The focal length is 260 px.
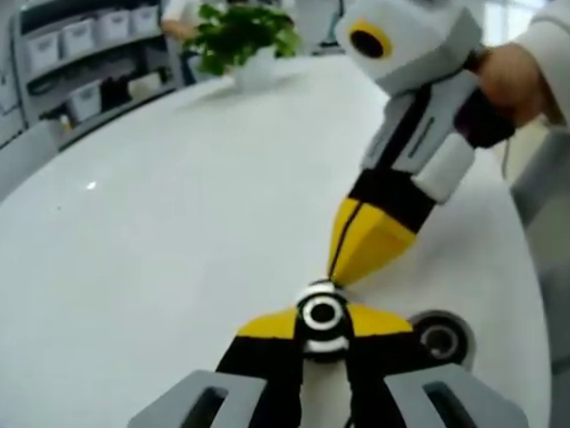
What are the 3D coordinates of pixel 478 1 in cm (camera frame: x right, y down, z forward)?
(321.3, -359.9, 236.3)

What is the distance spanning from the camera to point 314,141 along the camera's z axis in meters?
0.345

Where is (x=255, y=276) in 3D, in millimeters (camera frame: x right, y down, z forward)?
(-21, 44, 179)

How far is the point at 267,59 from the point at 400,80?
0.670m

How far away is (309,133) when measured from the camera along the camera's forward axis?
37.3 centimetres

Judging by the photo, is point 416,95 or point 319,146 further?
point 319,146

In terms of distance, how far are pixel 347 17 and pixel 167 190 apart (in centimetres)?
27.1

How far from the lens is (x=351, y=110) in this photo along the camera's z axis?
0.439 metres

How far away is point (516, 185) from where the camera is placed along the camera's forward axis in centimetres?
19.1

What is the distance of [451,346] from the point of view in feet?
0.309

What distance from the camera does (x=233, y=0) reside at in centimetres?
262.6

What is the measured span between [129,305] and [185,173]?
20.5cm

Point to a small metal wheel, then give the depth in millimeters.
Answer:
(323, 314), 130 millimeters

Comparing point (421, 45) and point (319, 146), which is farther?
point (319, 146)

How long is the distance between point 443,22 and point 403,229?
10.8 centimetres

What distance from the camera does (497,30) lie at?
8.295ft

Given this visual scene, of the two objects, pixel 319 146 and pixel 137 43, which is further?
pixel 137 43

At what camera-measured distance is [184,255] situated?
0.205m
